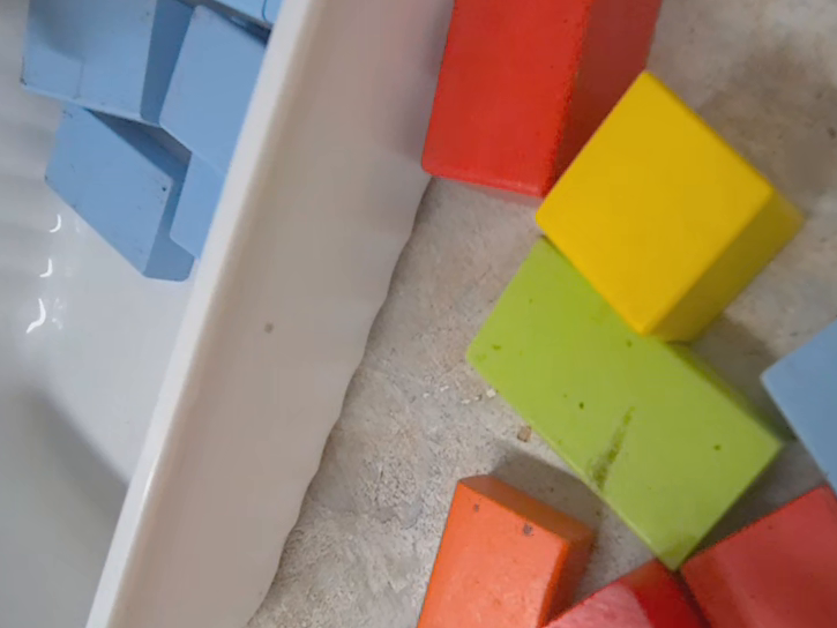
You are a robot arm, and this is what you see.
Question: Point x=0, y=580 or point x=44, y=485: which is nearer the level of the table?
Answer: point x=44, y=485

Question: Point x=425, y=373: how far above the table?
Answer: 0.0cm

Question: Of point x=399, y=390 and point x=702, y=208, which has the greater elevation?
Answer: point x=702, y=208

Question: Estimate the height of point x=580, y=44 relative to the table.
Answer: 2.9cm

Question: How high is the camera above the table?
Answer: 15.7cm

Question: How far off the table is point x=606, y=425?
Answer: 1.5cm

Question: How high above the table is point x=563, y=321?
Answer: 1.6cm

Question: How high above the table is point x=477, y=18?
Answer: 3.0cm

